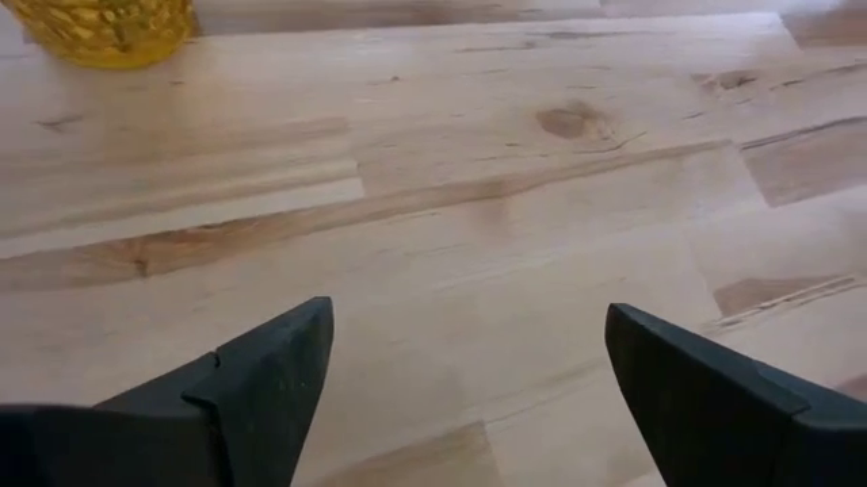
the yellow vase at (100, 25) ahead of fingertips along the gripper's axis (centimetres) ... 8
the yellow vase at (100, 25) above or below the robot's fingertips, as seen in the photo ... above
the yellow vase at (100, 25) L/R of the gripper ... left
